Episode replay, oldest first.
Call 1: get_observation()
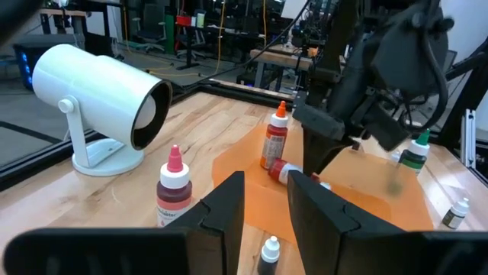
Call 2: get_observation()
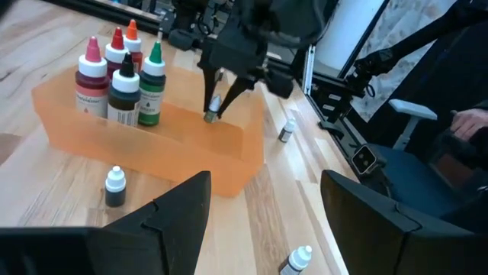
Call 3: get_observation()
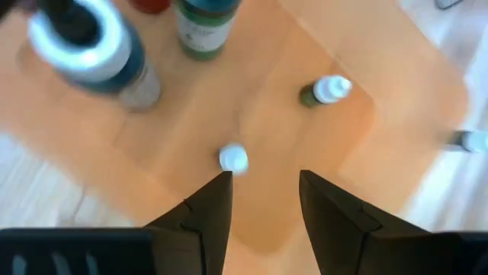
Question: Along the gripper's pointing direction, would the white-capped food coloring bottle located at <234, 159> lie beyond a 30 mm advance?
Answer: yes

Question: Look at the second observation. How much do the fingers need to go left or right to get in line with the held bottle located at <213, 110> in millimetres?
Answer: left 63 mm

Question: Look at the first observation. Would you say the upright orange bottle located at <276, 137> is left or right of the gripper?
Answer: right

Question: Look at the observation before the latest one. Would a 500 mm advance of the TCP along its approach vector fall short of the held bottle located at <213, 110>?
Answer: no

